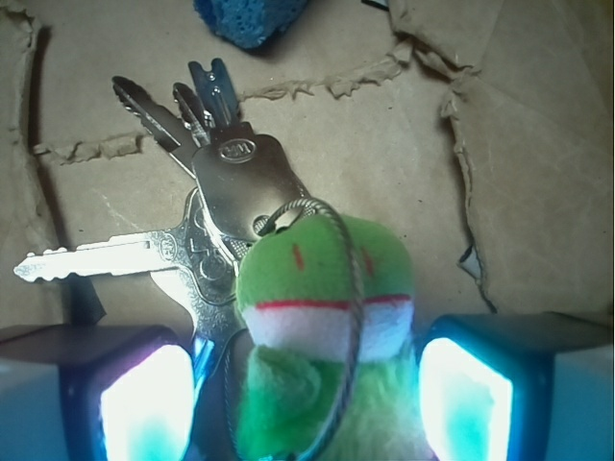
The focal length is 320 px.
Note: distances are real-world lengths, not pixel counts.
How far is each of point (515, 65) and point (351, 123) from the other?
51 millimetres

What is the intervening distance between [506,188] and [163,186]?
0.090 meters

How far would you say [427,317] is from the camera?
3.20 inches

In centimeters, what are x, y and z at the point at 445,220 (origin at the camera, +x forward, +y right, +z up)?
(8.2, 4.0, 0.4)

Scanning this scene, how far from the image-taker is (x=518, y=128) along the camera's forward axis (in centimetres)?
8.2

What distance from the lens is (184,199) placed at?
0.262 feet

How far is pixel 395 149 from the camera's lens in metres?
0.083

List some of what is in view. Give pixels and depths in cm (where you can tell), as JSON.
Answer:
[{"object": "green plush toy", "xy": [327, 318]}, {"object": "silver keys", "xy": [235, 177], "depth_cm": 7.7}, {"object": "sponge", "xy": [251, 19], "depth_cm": 7.1}]

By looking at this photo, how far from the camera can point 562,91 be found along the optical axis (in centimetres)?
8.3

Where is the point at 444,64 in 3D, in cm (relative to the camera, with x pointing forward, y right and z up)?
(8.1, 4.0, 4.5)

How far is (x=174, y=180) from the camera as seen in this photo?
80 mm

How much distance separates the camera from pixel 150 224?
7.9cm

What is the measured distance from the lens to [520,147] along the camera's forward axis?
0.270 feet

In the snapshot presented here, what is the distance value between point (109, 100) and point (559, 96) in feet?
0.411

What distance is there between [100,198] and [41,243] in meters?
0.017
